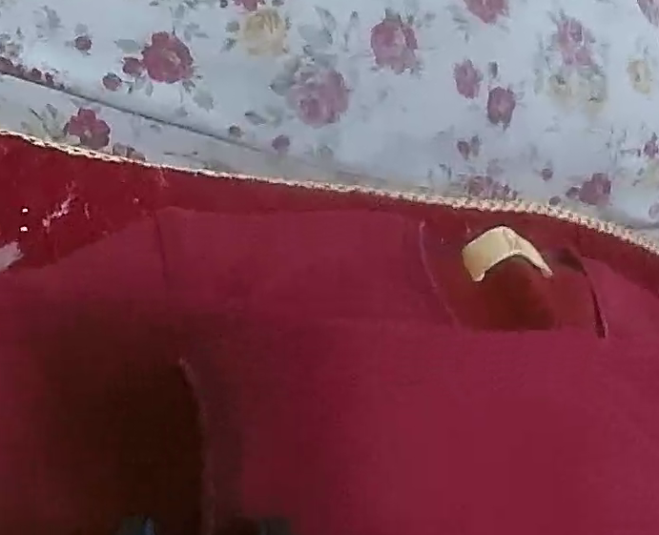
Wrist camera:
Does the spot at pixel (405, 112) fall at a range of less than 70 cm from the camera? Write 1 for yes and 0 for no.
1

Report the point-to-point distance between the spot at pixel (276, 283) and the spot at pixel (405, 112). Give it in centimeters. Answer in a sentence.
As the crow flies, the spot at pixel (276, 283) to the spot at pixel (405, 112) is 14.6 cm.

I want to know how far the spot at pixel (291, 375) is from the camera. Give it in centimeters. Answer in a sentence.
From where the picture was taken, the spot at pixel (291, 375) is about 15.0 cm away.

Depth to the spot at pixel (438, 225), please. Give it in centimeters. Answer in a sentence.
From the lens, the spot at pixel (438, 225) is about 29.9 cm away.

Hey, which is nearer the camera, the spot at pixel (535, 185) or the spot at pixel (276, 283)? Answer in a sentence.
When the spot at pixel (535, 185) and the spot at pixel (276, 283) are compared by distance to the camera, the closer is the spot at pixel (276, 283).

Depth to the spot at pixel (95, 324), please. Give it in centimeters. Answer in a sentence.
The spot at pixel (95, 324) sits 15.0 cm from the camera.

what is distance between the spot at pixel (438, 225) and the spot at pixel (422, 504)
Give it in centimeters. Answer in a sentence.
The straight-line distance between the spot at pixel (438, 225) and the spot at pixel (422, 504) is 18.5 cm.

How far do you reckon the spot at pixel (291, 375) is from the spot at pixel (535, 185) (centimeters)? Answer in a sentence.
The real-world distance between the spot at pixel (291, 375) and the spot at pixel (535, 185) is approximately 24.6 cm.

